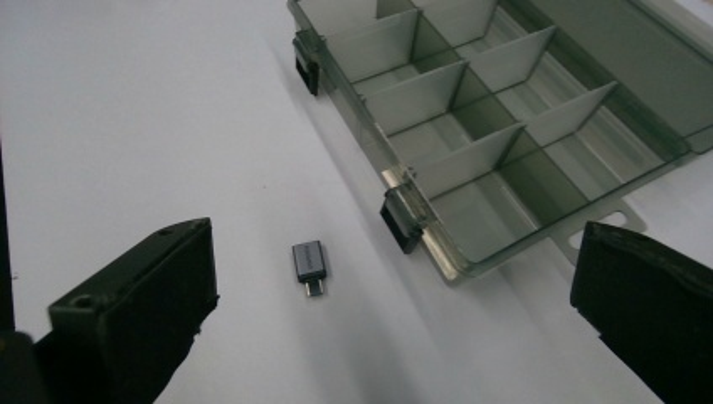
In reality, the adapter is 1.4 centimetres wide.
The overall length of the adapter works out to 2.6 centimetres.
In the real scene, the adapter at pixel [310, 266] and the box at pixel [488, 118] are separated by 12.3 centimetres, point to point.
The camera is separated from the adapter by 17.9 centimetres.
